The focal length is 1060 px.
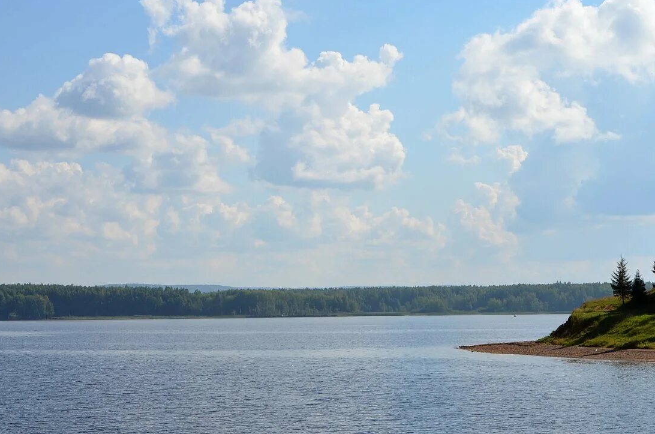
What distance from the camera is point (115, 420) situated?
8134 centimetres

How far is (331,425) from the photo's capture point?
7660cm

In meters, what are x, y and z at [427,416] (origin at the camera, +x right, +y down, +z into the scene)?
(7.50, 14.88, 80.51)

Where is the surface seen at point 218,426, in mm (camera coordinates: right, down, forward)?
(-7780, 14896, 77116)

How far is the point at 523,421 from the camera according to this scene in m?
75.8

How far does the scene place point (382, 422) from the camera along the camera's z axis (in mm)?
77263

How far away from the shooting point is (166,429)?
7556cm

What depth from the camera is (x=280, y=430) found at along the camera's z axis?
74549 mm

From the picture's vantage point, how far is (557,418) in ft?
253

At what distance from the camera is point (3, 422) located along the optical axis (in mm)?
81039

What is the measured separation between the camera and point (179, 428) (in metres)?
75.9
